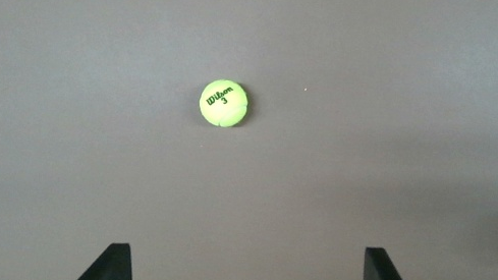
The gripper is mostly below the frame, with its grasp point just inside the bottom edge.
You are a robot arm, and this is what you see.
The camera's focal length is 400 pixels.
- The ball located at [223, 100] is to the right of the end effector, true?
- nope
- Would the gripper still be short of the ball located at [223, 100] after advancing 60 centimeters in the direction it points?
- nope
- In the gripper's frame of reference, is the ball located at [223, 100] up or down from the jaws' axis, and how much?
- up: 6 centimeters
